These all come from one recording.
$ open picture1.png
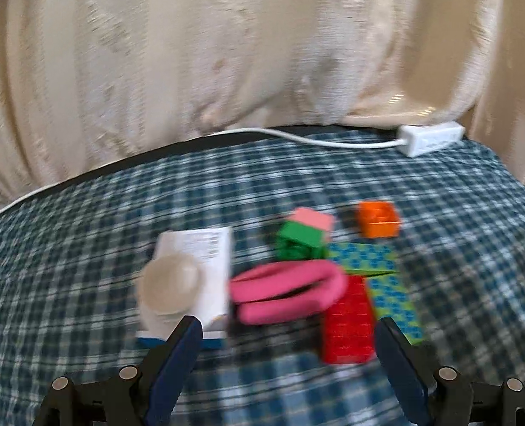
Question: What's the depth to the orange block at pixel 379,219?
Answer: Approx. 0.225 m.

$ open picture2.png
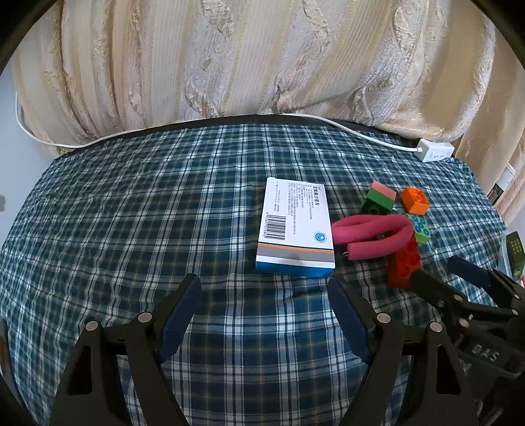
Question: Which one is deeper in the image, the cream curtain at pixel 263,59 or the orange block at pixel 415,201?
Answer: The cream curtain.

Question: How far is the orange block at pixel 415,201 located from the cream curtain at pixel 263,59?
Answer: Approx. 0.334 m.

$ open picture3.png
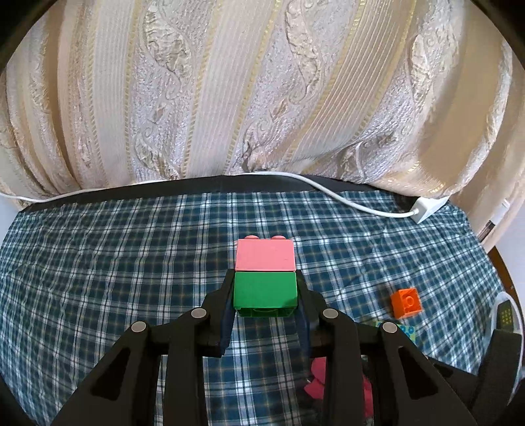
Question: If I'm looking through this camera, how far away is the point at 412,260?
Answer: Approx. 0.242 m.

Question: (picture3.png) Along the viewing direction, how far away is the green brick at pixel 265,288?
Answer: Approx. 0.096 m.

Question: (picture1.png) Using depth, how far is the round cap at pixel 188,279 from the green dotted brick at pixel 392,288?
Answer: Approx. 0.147 m.

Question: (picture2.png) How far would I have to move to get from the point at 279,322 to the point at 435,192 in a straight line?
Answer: Approx. 0.335 m.

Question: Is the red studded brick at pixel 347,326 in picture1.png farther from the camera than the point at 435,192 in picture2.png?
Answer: Nope.

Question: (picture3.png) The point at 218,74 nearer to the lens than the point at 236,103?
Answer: Yep.

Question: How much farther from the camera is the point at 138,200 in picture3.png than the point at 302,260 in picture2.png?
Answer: 0.127 m.

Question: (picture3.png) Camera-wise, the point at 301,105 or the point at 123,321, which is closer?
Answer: The point at 123,321.

